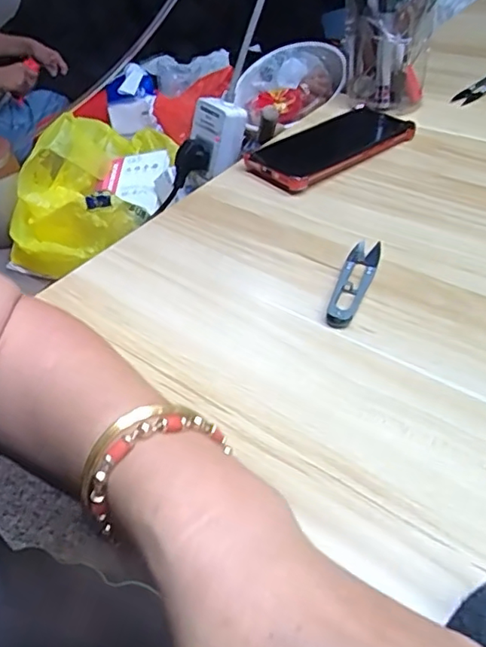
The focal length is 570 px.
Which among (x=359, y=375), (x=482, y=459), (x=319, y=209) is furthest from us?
(x=319, y=209)

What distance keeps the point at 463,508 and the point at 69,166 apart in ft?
2.152

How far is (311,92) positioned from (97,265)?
1.347 ft

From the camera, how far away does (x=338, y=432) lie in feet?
1.110

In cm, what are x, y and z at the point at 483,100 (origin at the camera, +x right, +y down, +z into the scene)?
(26.1, -24.4, 64.1)

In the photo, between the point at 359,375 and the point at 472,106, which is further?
the point at 472,106

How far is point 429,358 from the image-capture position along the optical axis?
377mm

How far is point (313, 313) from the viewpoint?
410 mm

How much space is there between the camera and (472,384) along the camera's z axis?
35.8cm

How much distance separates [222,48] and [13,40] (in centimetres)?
122.5

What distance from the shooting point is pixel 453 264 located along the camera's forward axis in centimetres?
44.2

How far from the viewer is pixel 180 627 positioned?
0.519 feet

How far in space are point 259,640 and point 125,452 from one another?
0.273ft

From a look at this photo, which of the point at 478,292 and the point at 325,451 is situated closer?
the point at 325,451

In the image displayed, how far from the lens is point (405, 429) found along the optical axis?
13.27 inches

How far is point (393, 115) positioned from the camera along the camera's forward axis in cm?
61.4

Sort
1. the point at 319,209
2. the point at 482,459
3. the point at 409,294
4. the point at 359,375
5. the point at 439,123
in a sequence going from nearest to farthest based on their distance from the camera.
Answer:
the point at 482,459, the point at 359,375, the point at 409,294, the point at 319,209, the point at 439,123

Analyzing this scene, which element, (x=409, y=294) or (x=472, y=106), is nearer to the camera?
(x=409, y=294)

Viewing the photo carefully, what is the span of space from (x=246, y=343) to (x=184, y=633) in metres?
0.246

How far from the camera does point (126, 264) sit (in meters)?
0.465

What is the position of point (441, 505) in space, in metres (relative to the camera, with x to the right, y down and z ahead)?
(0.100, 0.092, 0.303)

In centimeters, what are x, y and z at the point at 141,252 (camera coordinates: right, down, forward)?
(-8.5, -6.0, 47.5)

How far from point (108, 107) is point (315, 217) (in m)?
0.700
